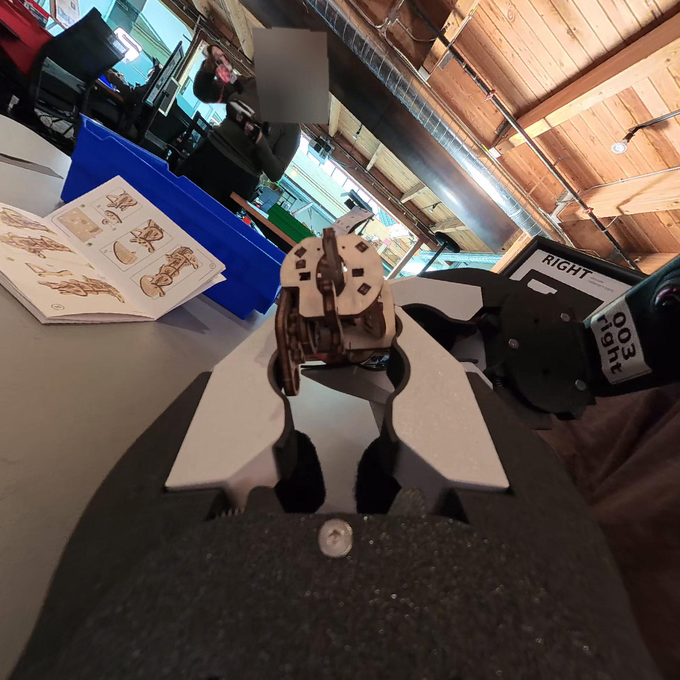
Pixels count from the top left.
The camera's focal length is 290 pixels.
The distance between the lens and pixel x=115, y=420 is 16.9 cm.
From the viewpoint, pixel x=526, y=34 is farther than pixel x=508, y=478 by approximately 253.8 cm.
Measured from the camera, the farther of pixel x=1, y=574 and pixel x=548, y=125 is pixel x=548, y=125.
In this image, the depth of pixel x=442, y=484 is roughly 6.3 cm.
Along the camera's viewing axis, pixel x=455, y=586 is 4.4 cm out.
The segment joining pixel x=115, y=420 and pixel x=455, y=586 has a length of 19.5 cm.
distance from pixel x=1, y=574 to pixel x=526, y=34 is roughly 421.8 cm
